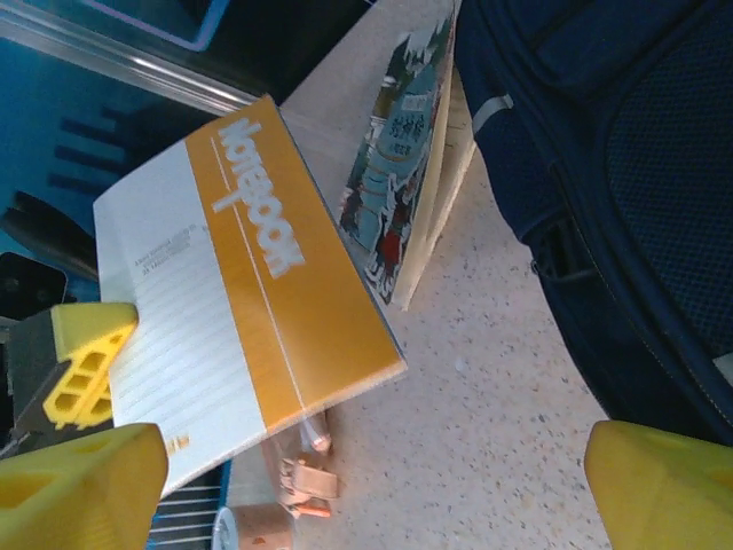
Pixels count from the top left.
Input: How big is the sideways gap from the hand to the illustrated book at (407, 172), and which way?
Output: It's 0.030 m right.
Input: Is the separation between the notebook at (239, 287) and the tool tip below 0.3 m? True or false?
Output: True
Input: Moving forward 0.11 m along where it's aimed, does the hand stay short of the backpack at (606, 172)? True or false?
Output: False
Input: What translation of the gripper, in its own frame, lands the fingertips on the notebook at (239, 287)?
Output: Move the gripper 0.064 m left, 0.026 m down and 0.123 m forward.
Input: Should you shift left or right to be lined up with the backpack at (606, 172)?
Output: Hmm, right.
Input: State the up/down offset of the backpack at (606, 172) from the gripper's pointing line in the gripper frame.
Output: Approximately 0.037 m up.
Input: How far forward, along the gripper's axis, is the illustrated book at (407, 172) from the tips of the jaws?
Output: 0.314 m from the fingertips.
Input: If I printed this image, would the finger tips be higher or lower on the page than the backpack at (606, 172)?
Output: In the image, the finger tips appear lower than the backpack at (606, 172).
